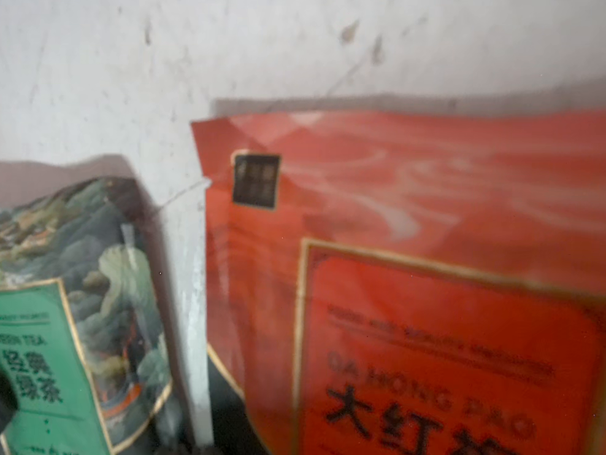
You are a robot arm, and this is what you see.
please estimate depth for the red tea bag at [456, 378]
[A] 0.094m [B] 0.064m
[B]
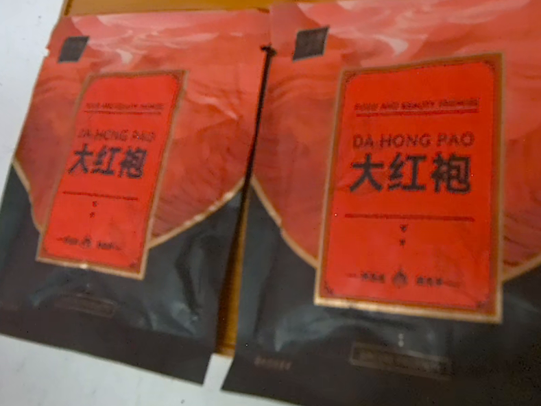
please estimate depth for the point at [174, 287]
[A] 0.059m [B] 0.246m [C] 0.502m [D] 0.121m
[D]
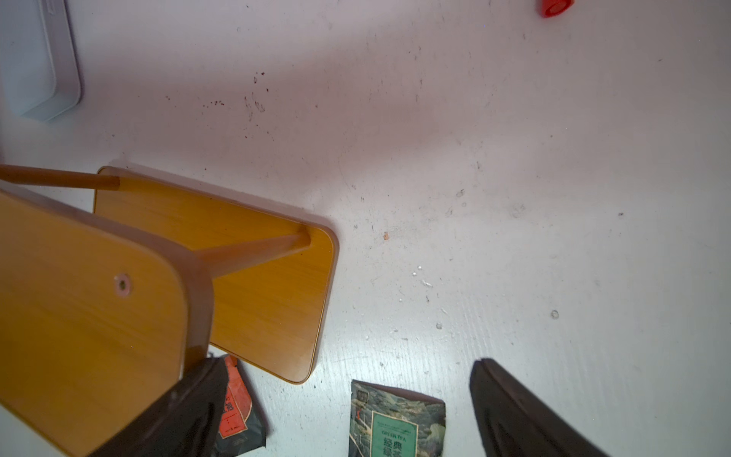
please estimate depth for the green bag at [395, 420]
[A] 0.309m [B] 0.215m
[B]
